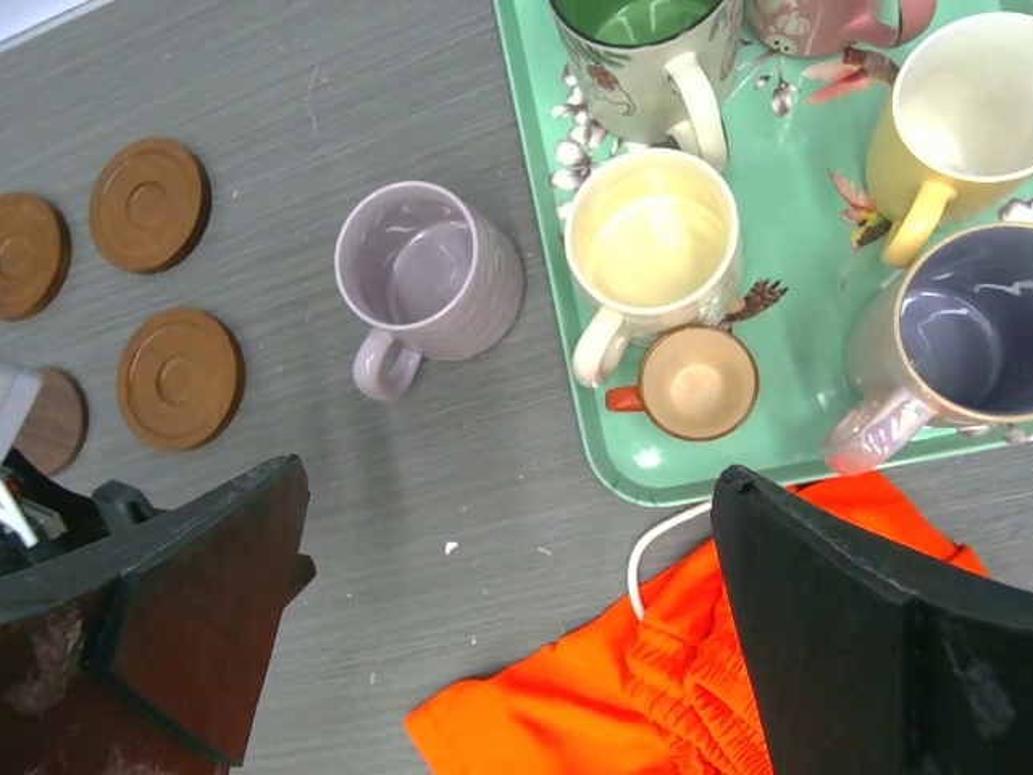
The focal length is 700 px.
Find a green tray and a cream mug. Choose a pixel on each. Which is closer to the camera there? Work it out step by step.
Green tray: pixel (796, 146), depth ~ 43.3 cm
Cream mug: pixel (991, 97), depth ~ 34.8 cm
Depths: 34.8 < 43.3
Closer: cream mug
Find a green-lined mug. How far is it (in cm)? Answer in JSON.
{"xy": [649, 47], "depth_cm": 35.1}
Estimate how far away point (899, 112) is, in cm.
32.2
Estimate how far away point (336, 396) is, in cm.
50.4
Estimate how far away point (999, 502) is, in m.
0.390
